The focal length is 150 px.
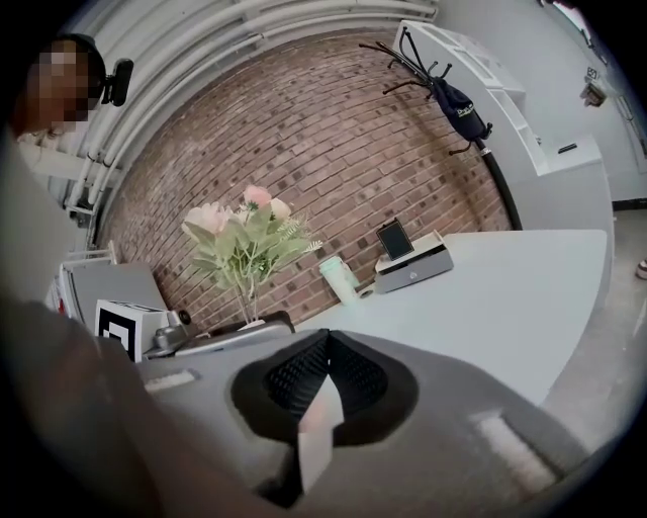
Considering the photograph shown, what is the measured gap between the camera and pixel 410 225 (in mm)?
649

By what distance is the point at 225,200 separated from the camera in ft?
2.187

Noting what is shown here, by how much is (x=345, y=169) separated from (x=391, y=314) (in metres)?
0.617

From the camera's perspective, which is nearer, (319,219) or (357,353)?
(357,353)

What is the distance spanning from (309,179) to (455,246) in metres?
0.661

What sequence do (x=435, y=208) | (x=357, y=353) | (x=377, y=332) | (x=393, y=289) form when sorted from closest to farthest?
(x=357, y=353) < (x=377, y=332) < (x=393, y=289) < (x=435, y=208)

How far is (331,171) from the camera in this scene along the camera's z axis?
643 mm

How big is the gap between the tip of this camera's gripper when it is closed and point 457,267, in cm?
46.8

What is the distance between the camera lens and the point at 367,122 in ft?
2.022

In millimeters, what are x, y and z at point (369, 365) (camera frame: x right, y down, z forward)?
(22, 55, 66)

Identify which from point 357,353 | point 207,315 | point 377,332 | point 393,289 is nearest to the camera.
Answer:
point 357,353

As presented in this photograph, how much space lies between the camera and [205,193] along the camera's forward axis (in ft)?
2.189

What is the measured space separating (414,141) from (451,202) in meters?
0.371

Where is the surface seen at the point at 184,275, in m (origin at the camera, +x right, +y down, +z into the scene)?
(-0.821, 0.116, 0.704)

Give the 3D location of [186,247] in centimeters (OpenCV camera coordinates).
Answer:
(-78.5, -4.8, 69.2)

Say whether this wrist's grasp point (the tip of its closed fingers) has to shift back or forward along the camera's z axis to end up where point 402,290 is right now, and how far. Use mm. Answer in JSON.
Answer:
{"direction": "forward", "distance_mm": 343}

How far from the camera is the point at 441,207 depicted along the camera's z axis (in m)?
0.635

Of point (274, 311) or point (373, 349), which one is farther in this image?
point (274, 311)

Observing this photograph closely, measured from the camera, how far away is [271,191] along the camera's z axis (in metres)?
0.658

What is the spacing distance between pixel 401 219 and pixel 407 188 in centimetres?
15.3

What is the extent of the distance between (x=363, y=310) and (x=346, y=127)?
2.714 ft

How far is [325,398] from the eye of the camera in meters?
0.241

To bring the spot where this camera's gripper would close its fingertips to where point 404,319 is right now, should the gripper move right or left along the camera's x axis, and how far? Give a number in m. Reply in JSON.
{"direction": "right", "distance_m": 0.203}

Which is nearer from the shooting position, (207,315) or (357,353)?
(357,353)

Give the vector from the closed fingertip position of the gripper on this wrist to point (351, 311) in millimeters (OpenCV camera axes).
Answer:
(104, 150, 431)

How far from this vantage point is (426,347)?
0.227 metres

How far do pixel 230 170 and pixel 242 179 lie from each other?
3.81 inches
